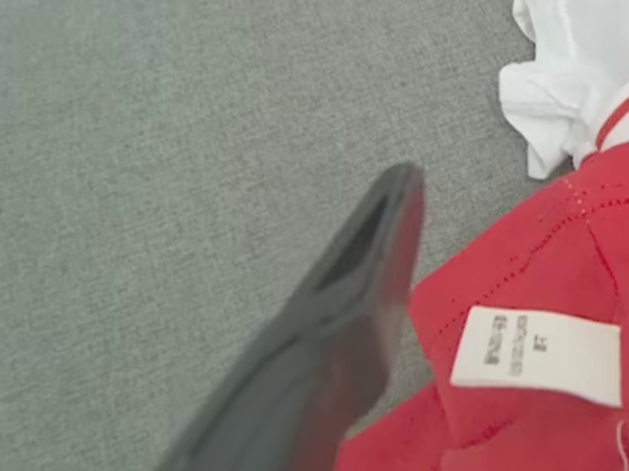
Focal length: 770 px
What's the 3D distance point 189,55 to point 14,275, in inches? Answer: 3.5 in
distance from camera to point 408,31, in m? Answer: 0.270 m
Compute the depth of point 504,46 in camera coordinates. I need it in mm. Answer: 257 mm
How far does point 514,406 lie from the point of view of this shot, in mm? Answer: 157 mm
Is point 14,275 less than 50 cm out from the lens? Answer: Yes
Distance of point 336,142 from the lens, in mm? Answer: 260 mm
